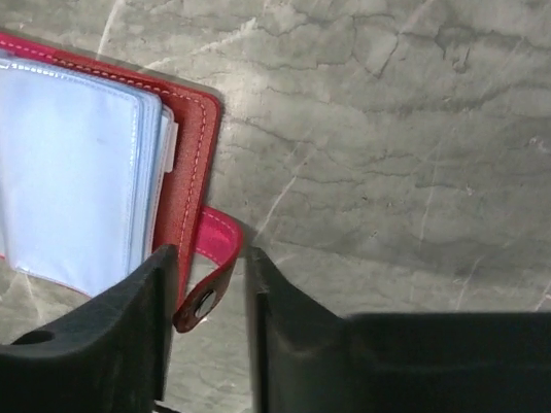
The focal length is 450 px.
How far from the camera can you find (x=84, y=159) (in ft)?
0.490

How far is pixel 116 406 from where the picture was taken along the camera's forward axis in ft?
0.208

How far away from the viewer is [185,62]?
13.6cm

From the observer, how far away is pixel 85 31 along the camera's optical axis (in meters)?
0.136

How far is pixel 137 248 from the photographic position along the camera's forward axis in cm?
16.5

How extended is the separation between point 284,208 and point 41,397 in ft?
0.377

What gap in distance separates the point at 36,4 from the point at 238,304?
0.427ft

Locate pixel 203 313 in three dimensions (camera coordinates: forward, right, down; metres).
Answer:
(0.185, -0.031, 0.045)

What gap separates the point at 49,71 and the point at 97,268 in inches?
3.07

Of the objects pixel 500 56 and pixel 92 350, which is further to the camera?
pixel 500 56

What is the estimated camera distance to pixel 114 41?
0.447 ft

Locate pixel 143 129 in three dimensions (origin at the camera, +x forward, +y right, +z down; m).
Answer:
(0.140, -0.043, -0.025)

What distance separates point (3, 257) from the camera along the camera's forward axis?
0.621ft

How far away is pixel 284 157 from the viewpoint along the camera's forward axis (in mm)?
146

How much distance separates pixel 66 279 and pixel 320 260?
0.351 ft

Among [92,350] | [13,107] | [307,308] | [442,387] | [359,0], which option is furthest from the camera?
[13,107]

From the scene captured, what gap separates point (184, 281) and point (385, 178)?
0.088 metres

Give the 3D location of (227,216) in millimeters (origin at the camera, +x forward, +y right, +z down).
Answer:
(161, -18, 4)

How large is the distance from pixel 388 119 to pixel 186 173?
68 millimetres

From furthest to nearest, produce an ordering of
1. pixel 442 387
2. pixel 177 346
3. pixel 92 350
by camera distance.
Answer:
pixel 177 346 > pixel 92 350 > pixel 442 387

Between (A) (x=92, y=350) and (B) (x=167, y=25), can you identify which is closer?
(A) (x=92, y=350)

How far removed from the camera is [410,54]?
0.407ft

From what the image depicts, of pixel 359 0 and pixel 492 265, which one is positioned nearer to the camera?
pixel 359 0
